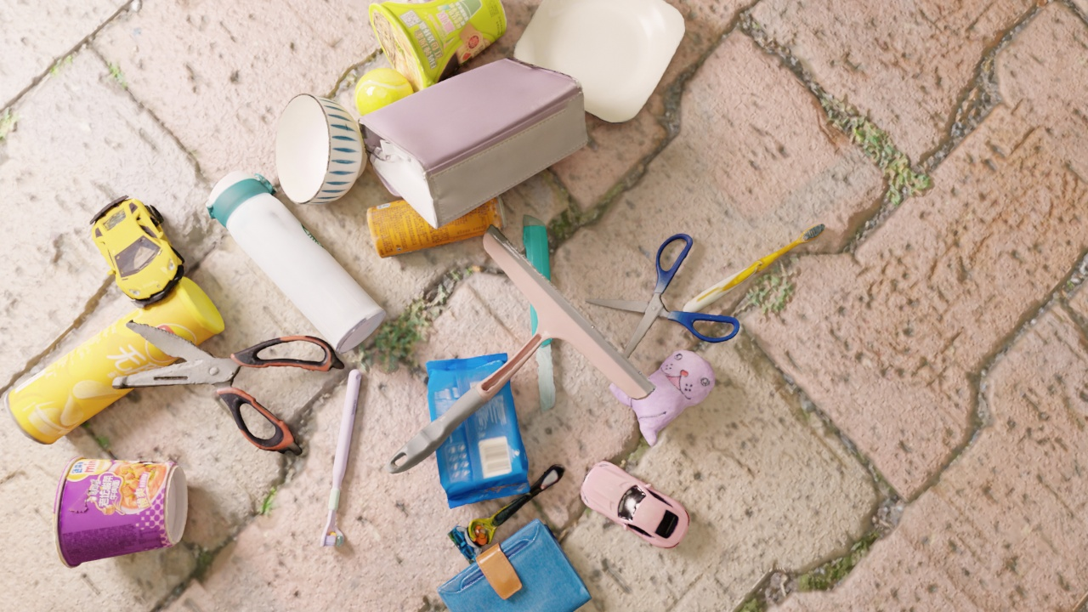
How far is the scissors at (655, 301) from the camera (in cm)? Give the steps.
Opposite edges: (589, 303), (688, 234)
True span parallel to the image plane ≈ 13.4 cm
Apparent span = √((688 − 589)² + (303 − 234)²) = 121 px
Focal length ≈ 780 px
Distance = focal length × true span ÷ apparent span = 780 × 13.4 ÷ 121 = 86.4 cm
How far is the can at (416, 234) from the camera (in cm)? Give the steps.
Opposite edges: (369, 232), (500, 204)
True span parallel to the image plane ≈ 14.6 cm
Apparent span = √((500 − 369)² + (232 − 204)²) = 134 px
Distance = focal length × true span ÷ apparent span = 780 × 14.6 ÷ 134 = 85.0 cm
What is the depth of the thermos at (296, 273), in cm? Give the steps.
Opposite edges: (221, 179), (368, 337)
True span parallel to the image plane ≈ 23.3 cm
Apparent span = √((368 − 221)² + (337 − 179)²) = 216 px
Distance = focal length × true span ÷ apparent span = 780 × 23.3 ÷ 216 = 84.1 cm
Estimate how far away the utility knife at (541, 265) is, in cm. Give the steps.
Opposite edges: (532, 216), (549, 409)
True span parallel to the image plane ≈ 21.6 cm
Apparent span = √((549 − 532)² + (409 − 216)²) = 194 px
Distance = focal length × true span ÷ apparent span = 780 × 21.6 ÷ 194 = 86.8 cm
